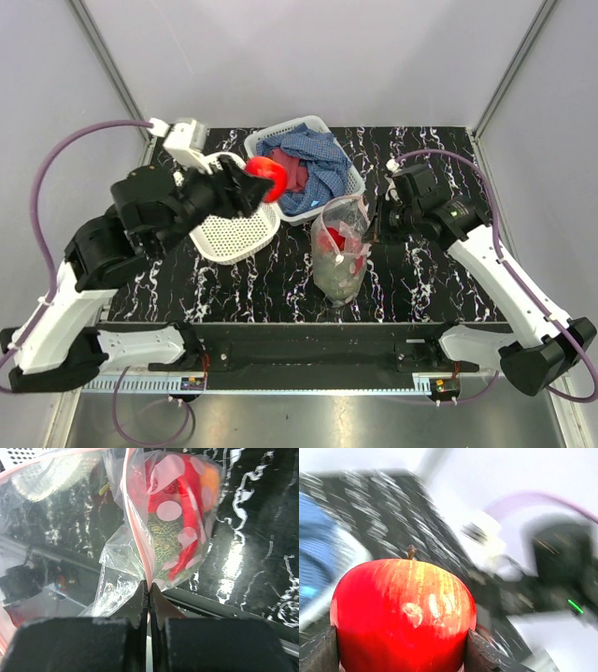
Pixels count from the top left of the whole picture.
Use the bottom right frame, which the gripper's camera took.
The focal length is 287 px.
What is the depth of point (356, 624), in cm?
12.5
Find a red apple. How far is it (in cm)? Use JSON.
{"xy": [403, 635], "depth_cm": 11.9}
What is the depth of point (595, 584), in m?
0.315
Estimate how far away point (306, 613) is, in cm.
49.8
